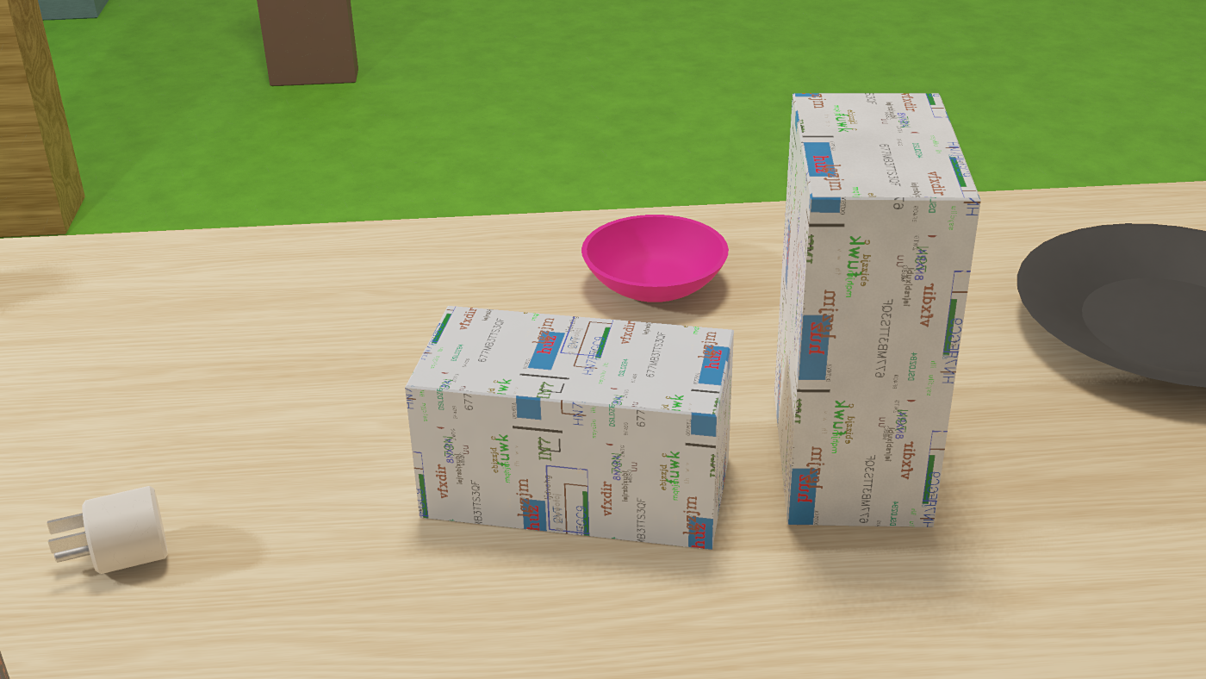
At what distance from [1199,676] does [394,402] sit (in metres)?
0.378

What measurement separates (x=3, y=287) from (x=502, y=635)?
40.7 cm

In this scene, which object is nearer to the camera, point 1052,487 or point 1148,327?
point 1052,487

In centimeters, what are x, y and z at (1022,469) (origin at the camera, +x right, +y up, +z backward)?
(19.2, -5.9, -64.4)

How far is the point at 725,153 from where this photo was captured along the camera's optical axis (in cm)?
285.3

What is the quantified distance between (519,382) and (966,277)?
7.22 inches

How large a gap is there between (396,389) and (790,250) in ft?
0.709

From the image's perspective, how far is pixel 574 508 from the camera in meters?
0.602

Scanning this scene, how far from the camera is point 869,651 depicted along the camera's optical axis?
550 millimetres

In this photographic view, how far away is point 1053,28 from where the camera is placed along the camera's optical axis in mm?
3410

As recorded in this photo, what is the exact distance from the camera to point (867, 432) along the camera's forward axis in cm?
58.4

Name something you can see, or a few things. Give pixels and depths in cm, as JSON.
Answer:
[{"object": "bowl", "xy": [655, 256], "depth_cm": 80.4}, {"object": "box", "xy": [870, 306], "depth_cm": 55.1}]

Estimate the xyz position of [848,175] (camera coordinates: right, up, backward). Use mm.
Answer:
(94, 63, -541)

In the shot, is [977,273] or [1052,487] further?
[977,273]

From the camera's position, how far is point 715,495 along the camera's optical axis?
591 millimetres

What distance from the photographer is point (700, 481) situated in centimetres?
58.1

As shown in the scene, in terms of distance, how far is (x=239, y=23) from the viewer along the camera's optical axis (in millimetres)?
3523

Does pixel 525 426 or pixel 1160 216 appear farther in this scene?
pixel 1160 216
